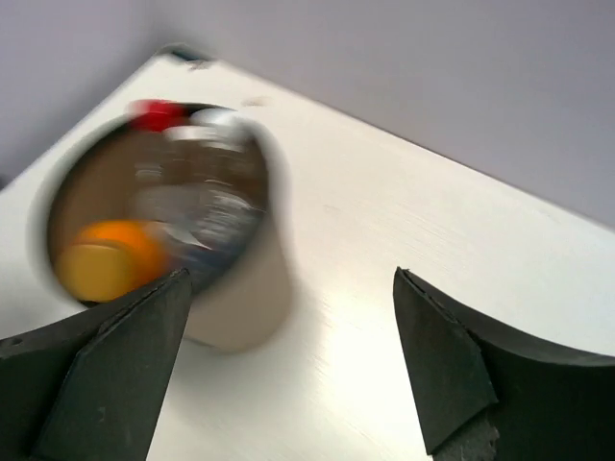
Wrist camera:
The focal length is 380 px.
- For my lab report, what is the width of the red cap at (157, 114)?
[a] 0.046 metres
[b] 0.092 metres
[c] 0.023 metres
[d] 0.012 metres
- [c]
